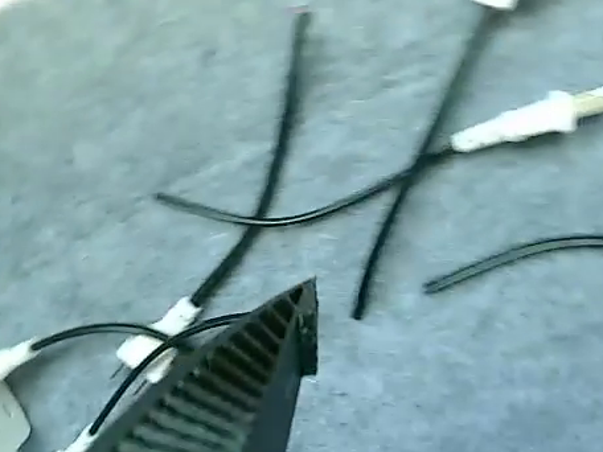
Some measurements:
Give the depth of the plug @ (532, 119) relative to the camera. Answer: 0.195m
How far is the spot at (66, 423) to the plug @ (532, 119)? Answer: 0.256m
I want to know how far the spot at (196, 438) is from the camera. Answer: 0.089m
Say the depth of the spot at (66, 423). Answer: 0.303m
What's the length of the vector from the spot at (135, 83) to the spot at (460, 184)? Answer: 0.132m
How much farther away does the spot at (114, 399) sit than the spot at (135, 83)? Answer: 0.042m
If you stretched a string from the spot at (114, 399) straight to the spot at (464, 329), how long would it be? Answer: 0.160m
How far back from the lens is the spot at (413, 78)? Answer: 0.216m
